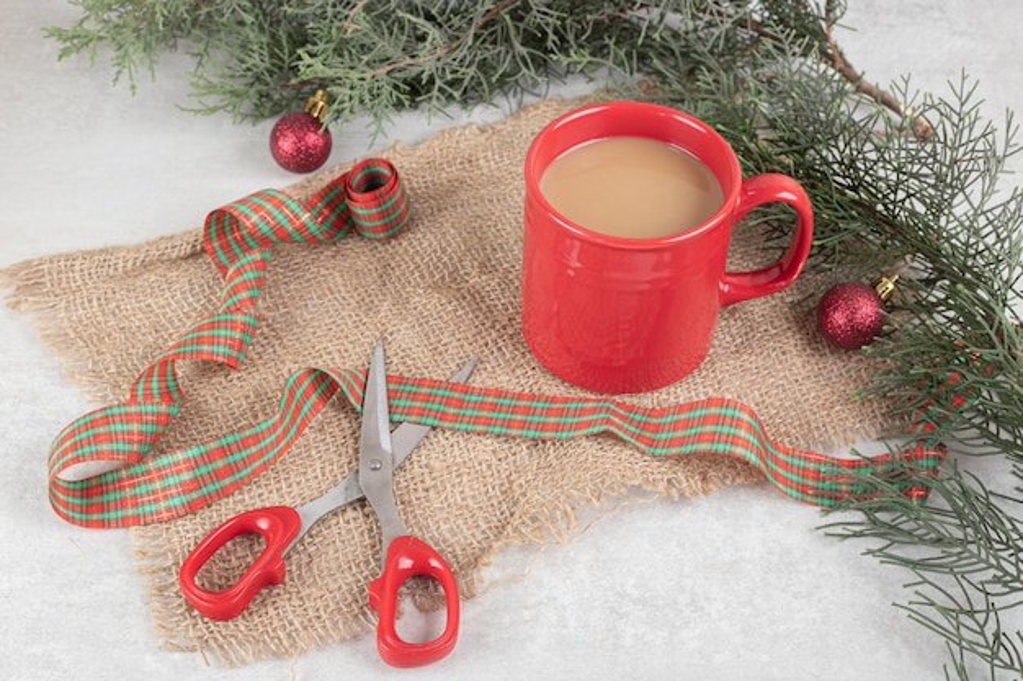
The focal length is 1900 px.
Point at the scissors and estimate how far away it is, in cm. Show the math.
Position in the image: (345, 492)
Opposite edges: (208, 616), (473, 368)
Span in the image = √((473 − 208)² + (616 − 368)²) = 363 px
Physical span ≈ 13.5 cm
Distance = focal length × physical span ÷ span in the image = 1900 × 13.5 ÷ 363 = 70.7 cm
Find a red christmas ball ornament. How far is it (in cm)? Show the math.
Position in the image: (303, 137)
Opposite edges: (288, 169), (322, 90)
Span in the image = √((322 − 288)² + (169 − 90)²) = 86 px
Physical span ≈ 3.8 cm
Distance = focal length × physical span ÷ span in the image = 1900 × 3.8 ÷ 86 = 84.0 cm
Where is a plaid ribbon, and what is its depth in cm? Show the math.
Position in the image: (232, 461)
Opposite edges: (75, 422), (938, 448)
Span in the image = √((938 − 75)² + (448 − 422)²) = 863 px
Physical span ≈ 34.1 cm
Distance = focal length × physical span ÷ span in the image = 1900 × 34.1 ÷ 863 = 75.1 cm
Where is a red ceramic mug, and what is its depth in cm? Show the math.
Position in the image: (639, 278)
Opposite edges: (551, 369), (731, 147)
Span in the image = √((731 − 551)² + (369 − 147)²) = 286 px
Physical span ≈ 11.1 cm
Distance = focal length × physical span ÷ span in the image = 1900 × 11.1 ÷ 286 = 73.7 cm
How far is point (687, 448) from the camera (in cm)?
74.5
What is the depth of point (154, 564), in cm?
72.4
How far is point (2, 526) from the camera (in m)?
0.735
